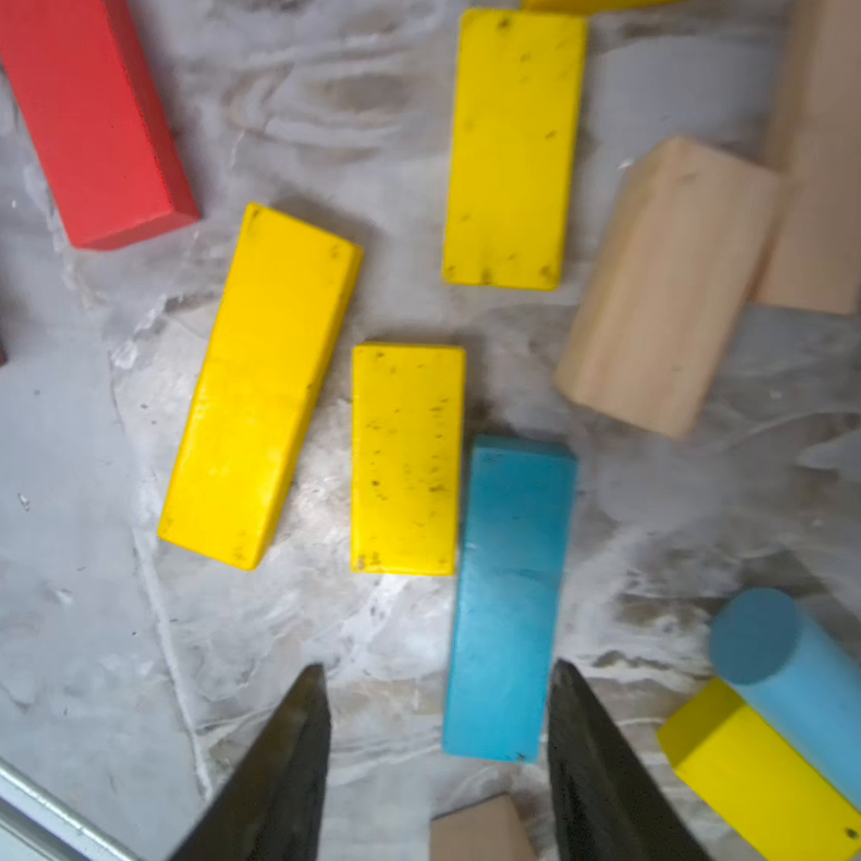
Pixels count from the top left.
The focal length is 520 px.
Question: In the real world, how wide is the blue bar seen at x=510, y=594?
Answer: Around 2.9 cm across.

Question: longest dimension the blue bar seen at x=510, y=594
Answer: 9.1 cm end to end.

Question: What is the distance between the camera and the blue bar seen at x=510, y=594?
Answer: 14.5 cm or so.

